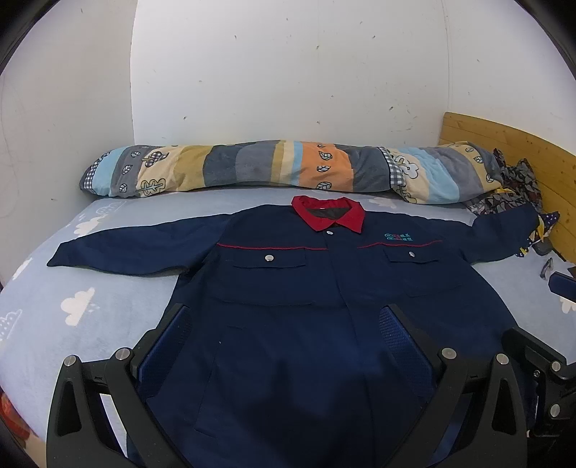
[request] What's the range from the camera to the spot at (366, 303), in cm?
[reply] 28.5 cm.
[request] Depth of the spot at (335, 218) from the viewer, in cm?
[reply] 51.3 cm.
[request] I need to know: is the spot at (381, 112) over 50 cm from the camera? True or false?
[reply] True.
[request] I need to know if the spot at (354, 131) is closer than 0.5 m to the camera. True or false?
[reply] False.
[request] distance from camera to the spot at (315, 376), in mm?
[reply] 198 mm.
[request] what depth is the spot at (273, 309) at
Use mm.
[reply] 281 mm.
